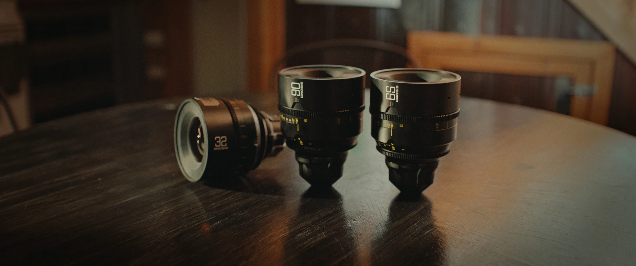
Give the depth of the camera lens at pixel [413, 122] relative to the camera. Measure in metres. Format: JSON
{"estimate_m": 0.9}

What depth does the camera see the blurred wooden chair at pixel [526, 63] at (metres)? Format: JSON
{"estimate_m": 2.0}

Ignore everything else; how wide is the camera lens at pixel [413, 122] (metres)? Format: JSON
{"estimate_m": 0.1}

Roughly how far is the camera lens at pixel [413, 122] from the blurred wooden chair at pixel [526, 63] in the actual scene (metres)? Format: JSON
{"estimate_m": 1.2}

